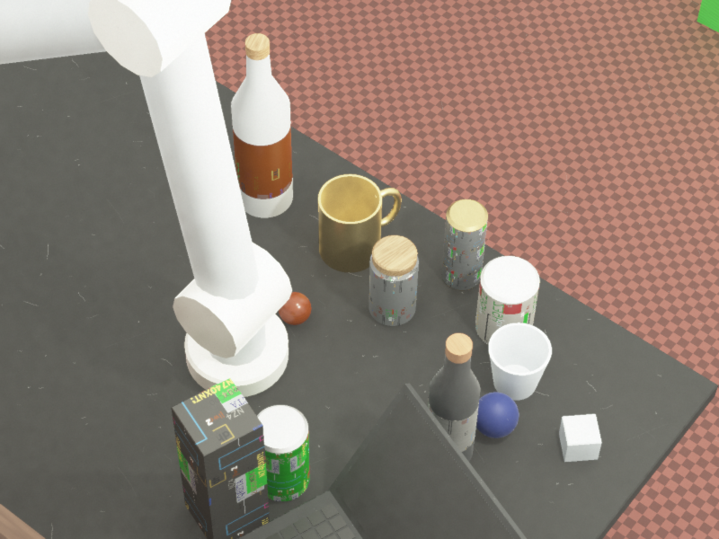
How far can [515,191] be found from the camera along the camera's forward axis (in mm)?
3579

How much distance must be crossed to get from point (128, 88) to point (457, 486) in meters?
0.871

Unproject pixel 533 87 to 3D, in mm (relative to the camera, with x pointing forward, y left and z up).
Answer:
(3757, -381, 399)

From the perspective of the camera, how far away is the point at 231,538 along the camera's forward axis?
2033 millimetres

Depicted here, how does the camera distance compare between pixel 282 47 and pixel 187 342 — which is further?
pixel 282 47

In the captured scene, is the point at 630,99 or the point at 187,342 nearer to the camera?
the point at 187,342

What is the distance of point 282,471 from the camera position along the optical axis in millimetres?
2013

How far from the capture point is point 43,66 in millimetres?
2506

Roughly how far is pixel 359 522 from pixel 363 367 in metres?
0.235

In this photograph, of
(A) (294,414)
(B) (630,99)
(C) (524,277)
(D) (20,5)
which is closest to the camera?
(D) (20,5)

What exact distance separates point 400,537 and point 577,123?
6.118 feet

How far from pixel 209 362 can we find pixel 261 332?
0.080m

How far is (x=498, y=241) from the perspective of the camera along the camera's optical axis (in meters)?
3.499

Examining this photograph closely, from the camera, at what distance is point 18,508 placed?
206.7cm

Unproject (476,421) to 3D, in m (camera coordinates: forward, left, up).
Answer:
(2.107, -0.144, -0.187)

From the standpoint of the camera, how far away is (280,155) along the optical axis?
88.62 inches

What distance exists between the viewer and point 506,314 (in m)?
2.147
